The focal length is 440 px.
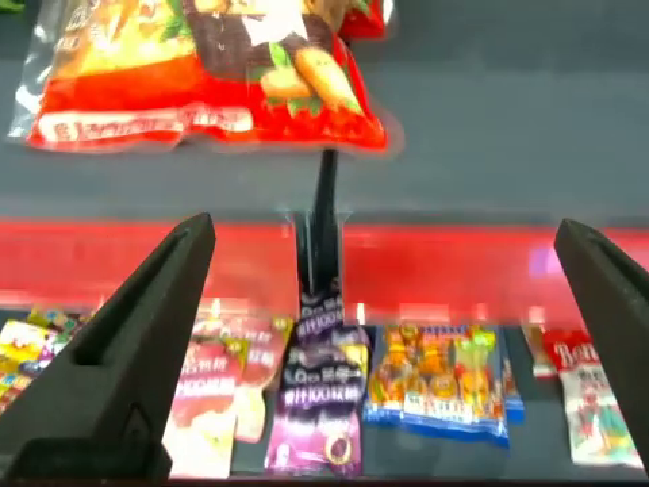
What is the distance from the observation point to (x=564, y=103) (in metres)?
0.222

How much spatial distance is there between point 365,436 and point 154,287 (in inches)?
18.04

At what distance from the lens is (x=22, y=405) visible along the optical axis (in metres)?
0.071

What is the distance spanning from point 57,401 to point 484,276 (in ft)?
0.477

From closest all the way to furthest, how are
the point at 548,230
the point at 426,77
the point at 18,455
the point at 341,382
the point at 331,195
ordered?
the point at 18,455 → the point at 548,230 → the point at 331,195 → the point at 426,77 → the point at 341,382

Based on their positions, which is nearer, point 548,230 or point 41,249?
point 548,230

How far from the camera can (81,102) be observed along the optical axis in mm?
220

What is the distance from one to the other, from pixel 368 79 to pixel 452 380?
14.56 inches

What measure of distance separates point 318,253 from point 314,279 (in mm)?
11

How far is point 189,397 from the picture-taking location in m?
0.527

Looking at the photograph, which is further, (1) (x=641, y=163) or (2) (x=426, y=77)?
(2) (x=426, y=77)

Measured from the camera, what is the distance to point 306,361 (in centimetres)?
56.2

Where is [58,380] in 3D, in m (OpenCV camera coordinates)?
(-0.043, 0.023, 0.075)

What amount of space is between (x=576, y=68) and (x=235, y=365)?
0.464 metres

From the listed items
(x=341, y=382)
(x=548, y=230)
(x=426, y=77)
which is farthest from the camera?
(x=341, y=382)

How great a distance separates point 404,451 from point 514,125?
1.298 ft

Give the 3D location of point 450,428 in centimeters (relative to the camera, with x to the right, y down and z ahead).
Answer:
(13.6, 19.8, 46.3)

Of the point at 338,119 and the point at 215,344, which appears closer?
the point at 338,119

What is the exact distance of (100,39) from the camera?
211mm

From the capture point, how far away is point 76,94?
0.720 ft

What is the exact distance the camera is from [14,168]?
8.35 inches

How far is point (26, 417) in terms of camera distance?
6.9 centimetres

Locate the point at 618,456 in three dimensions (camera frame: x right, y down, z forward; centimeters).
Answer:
(31.3, 22.7, 44.5)
